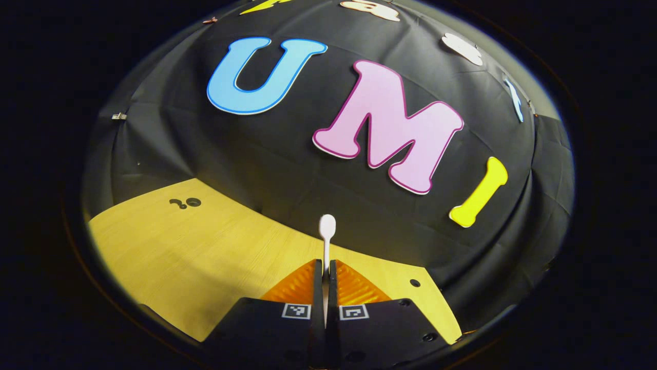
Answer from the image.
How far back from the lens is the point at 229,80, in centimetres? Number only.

30.1

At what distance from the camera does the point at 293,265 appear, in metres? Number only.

0.381

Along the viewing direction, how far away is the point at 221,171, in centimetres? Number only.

46.6

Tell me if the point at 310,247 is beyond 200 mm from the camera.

yes

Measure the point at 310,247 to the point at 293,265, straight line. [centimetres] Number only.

11.0

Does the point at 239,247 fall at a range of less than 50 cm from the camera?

yes

